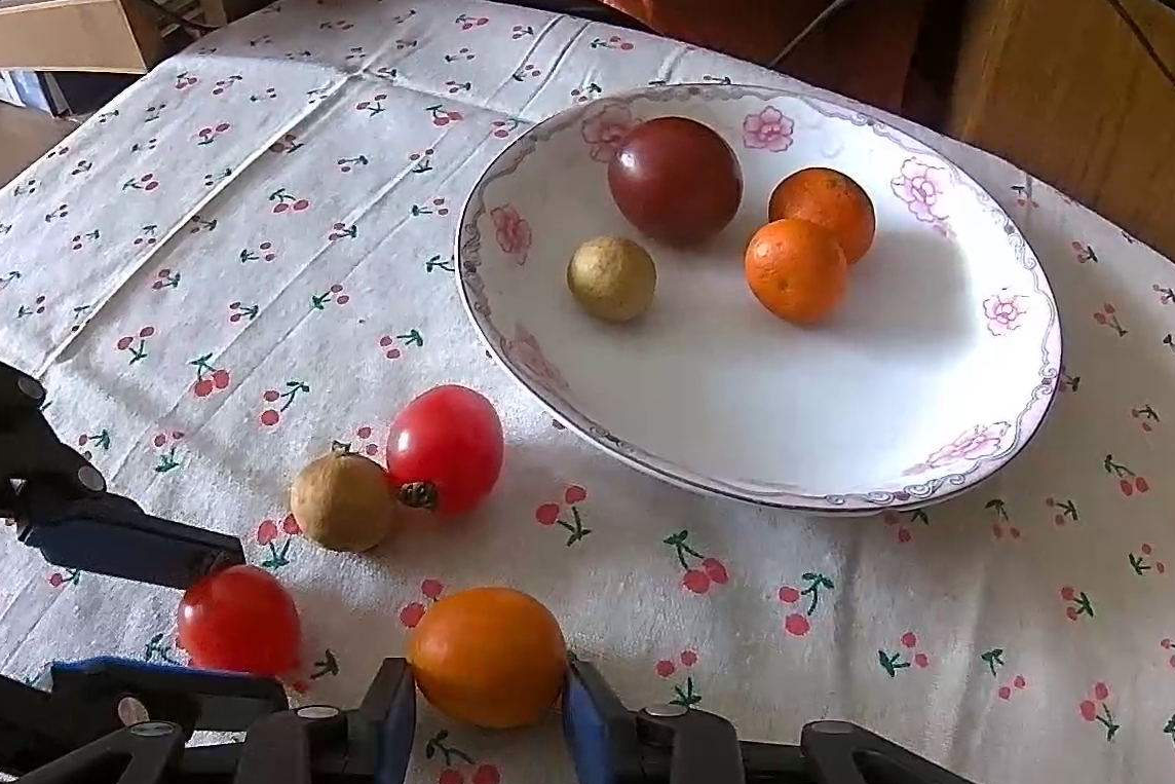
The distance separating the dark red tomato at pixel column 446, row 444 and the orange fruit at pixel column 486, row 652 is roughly 59mm.
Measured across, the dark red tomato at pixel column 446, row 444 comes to 29mm.
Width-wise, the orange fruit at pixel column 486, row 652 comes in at 32mm.
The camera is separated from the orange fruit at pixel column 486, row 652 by 146mm.
